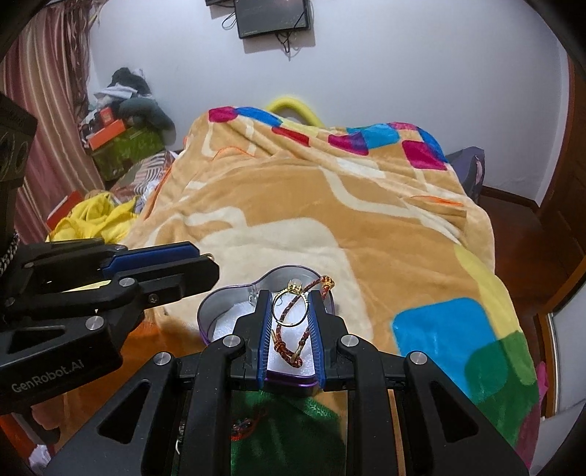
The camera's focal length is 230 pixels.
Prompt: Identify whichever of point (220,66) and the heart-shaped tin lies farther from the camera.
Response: point (220,66)

